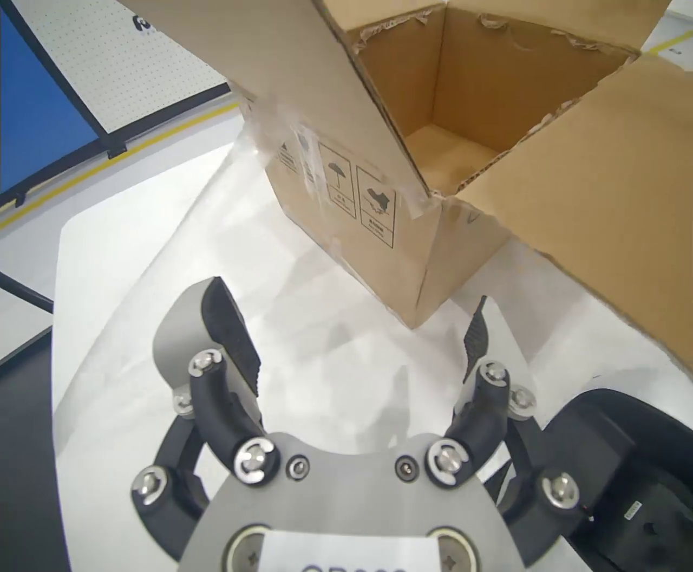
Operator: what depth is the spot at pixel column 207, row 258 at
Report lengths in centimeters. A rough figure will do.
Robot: Approximately 33 cm.
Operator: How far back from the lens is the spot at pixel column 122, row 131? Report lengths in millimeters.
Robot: Approximately 1715 mm.
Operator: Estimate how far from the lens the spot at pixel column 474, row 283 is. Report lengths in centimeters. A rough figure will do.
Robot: Approximately 27 cm.
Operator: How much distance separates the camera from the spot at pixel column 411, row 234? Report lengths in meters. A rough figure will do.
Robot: Approximately 0.16 m.
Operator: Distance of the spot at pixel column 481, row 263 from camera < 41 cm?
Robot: Yes.
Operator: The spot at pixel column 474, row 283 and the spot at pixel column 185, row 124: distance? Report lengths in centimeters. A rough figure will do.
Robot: Approximately 234 cm.
